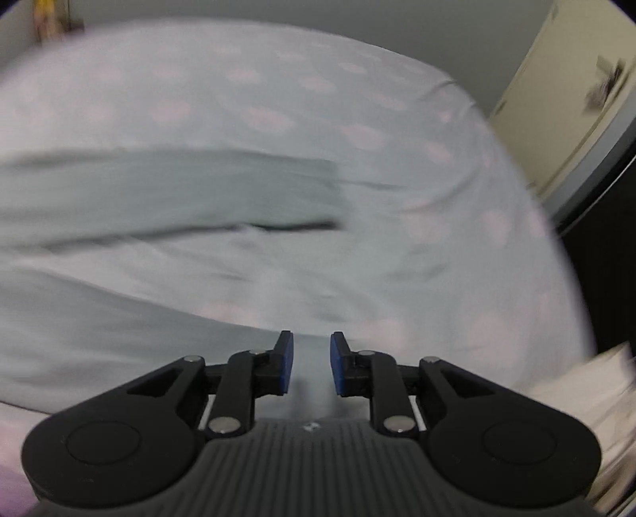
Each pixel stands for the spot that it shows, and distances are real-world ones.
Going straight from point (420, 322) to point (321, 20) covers 168.4 cm.
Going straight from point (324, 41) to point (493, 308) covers 88.7 cm.
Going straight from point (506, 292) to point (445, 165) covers 23.9 cm.
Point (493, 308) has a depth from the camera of 32.1 cm.
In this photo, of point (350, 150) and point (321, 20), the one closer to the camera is point (350, 150).
